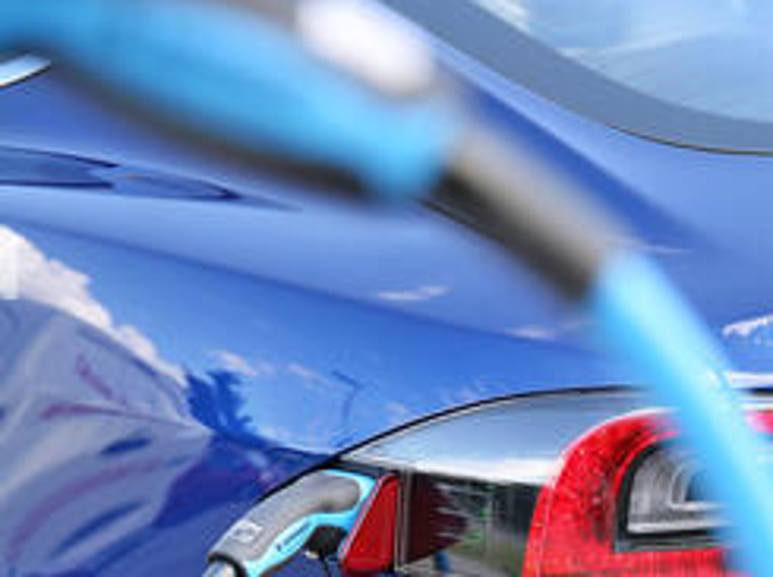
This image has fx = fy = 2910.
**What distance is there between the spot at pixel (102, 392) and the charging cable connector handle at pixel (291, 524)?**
0.35 metres

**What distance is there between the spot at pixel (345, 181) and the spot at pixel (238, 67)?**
0.07 metres

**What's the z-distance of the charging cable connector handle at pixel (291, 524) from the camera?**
2.43 metres

